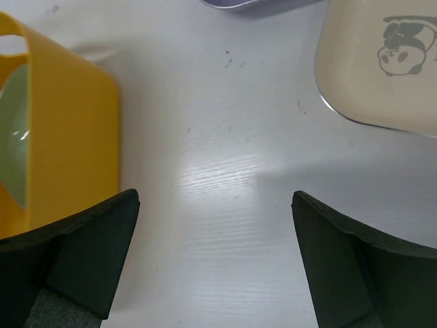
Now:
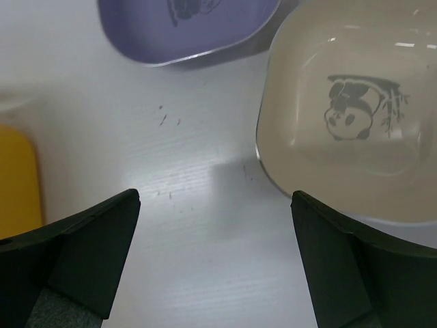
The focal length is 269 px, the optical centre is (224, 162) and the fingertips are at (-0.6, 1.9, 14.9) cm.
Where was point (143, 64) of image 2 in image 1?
[215, 6]
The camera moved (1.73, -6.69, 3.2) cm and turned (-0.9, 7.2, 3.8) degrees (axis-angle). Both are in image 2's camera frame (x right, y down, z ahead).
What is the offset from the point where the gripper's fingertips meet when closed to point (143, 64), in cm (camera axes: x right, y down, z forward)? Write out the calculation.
Match in image 1: (215, 6)
Lens distortion: small
Without the rotation = (215, 6) rotated by (0.9, -7.2, -3.8) degrees = (170, 0)
Disparity in y = 0 - 64 = -64 px
Pixels from centre = 0 - 162 = -162 px
Depth = (focal length * move down - pixels from centre * move ahead) / disparity = (269 * (-6.69) - (-162) * 3.2) / (-64) = (-1799.61 - (-518.4)) / (-64) = -1281.21 / (-64) = 20.0 cm
Right of the camera = (x - centre x) * depth / focal length = (143 - 224) * 20.0 / 269 = -6.0 cm
Down from the camera = (y - centre y) * depth / focal length = (64 - 162) * 20.0 / 269 = -7.3 cm
From the fingertips = (right, down, depth) - fingertips = (-6.0, -7.3, 20.0) - (-0.6, 1.9, 14.9) = (-5.4, -9.2, 5.1) cm
Between the fingers? no
